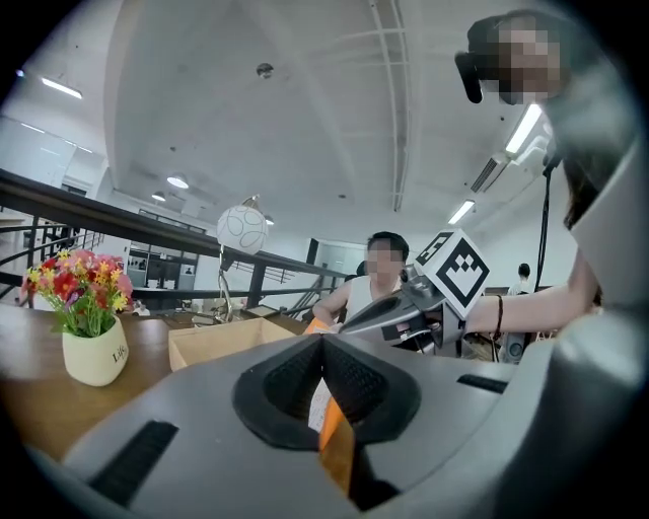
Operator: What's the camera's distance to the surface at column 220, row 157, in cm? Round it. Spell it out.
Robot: Three hundred five centimetres.
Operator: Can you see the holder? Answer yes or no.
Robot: Yes.
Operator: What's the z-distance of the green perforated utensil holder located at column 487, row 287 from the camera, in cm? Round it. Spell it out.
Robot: Not in this picture.
